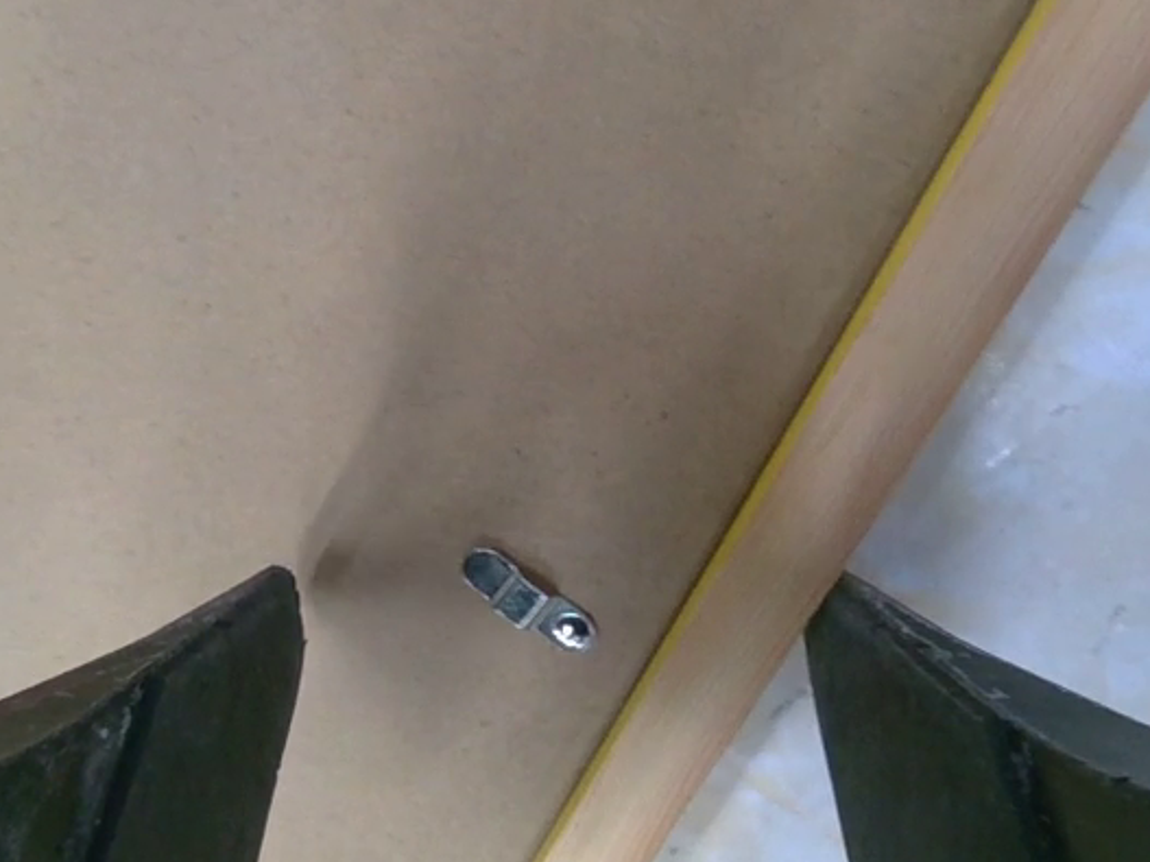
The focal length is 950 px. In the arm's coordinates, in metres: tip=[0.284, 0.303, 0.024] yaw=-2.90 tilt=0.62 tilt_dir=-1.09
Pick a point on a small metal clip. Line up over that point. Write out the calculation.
Small metal clip: at (533, 607)
Going straight down, the gripper lands at: (555, 577)
Gap right in the picture ≈ -0.003 m
Gap up in the picture ≈ -0.005 m
Picture right, in the arm's axes = (cos(yaw), sin(yaw)) = (cos(-2.90), sin(-2.90)) = (-0.971, -0.239)
Picture up, in the arm's axes = (-sin(yaw), cos(yaw)) = (0.239, -0.971)
Move = gap right × picture right + gap up × picture up = -0.003 × (-0.971, -0.239) + (-0.005) × (0.239, -0.971) = (0.002, 0.006) m
Goal = tip + move = (0.284, 0.303) + (0.002, 0.006) = (0.286, 0.309) m
Distance to move = √(0.002² + 0.006²) = 0.006 m
Lined up before the move (within 0.02 m)? 0.006 < 0.02, so yes
